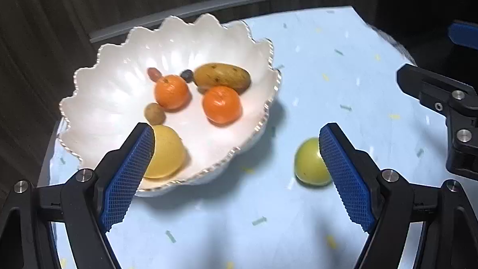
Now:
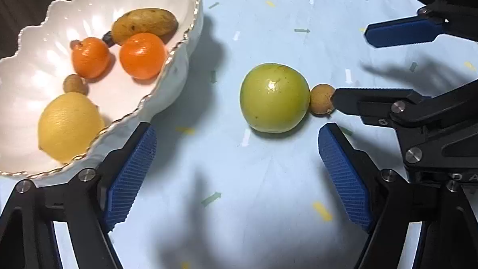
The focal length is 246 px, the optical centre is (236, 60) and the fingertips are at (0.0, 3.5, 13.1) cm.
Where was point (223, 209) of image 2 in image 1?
[266, 229]
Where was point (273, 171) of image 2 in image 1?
[305, 209]
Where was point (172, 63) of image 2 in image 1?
[259, 129]
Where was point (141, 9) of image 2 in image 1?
[224, 64]
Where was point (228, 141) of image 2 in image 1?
[278, 183]
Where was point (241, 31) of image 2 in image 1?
[300, 98]
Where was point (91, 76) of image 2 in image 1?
[170, 108]
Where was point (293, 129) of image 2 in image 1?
[326, 184]
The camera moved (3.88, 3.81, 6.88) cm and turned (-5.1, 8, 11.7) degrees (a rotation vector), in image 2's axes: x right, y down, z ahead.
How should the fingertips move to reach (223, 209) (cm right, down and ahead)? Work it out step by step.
In image 1: (266, 229)
Lens distortion: too large to triangulate
Depth by eye ~ 13.9 cm
Right of the camera ~ -0.8 cm
Down from the camera ~ 9.6 cm
Offset = (right, down, depth) - fingertips = (-0.8, 9.6, 13.9) - (0.0, 3.5, 13.1) = (-0.8, 6.1, 0.8) cm
Between the fingers? no
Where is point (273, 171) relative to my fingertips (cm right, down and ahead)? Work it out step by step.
In image 1: (305, 209)
Lens distortion: too large to triangulate
Depth by eye ~ 15.2 cm
Right of the camera ~ 2.5 cm
Down from the camera ~ 7.4 cm
Offset = (right, down, depth) - fingertips = (2.5, 7.4, 15.2) - (0.0, 3.5, 13.1) = (2.5, 3.9, 2.1) cm
Between the fingers? no
